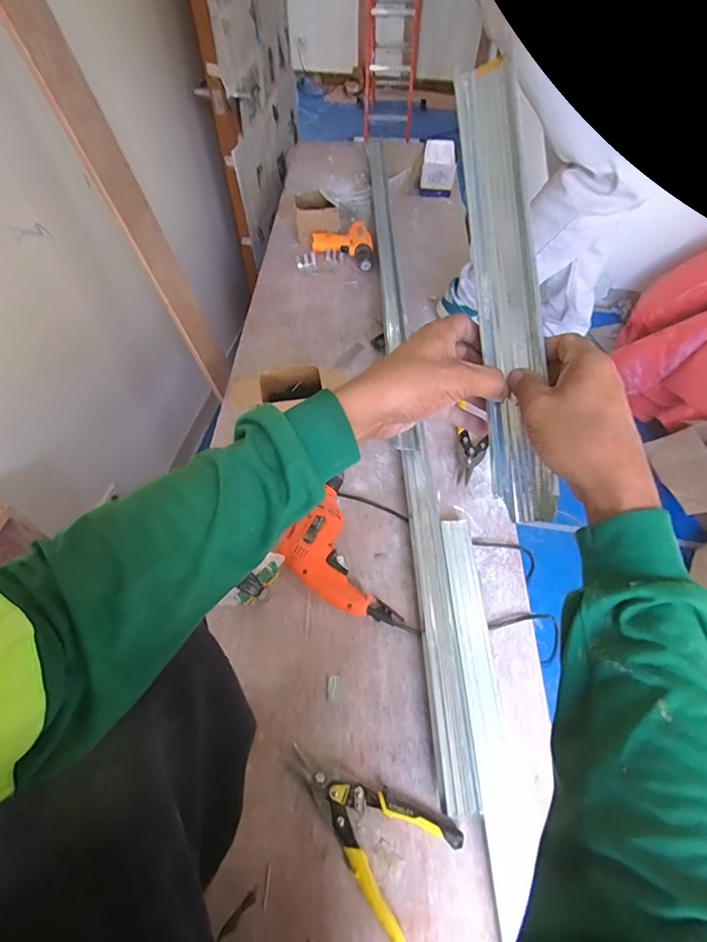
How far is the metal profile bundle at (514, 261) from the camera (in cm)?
40.3
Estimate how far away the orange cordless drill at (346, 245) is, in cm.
131.5
